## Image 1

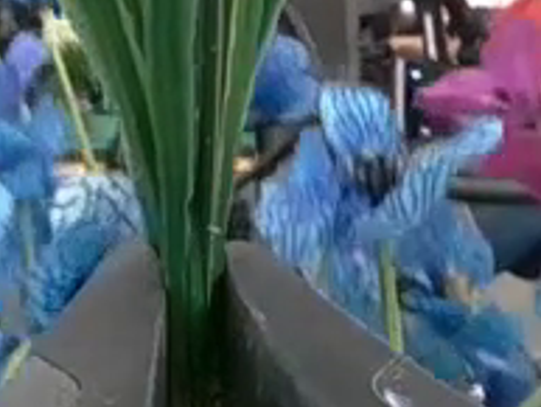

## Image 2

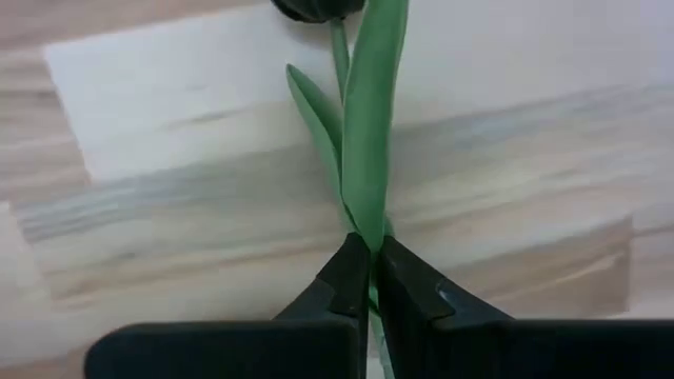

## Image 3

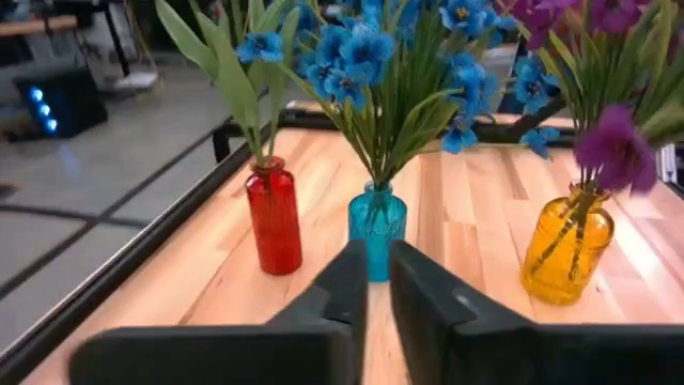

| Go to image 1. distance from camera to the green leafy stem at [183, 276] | 10 cm |
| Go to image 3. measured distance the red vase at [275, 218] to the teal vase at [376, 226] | 11 cm |
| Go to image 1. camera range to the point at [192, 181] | 10 cm |
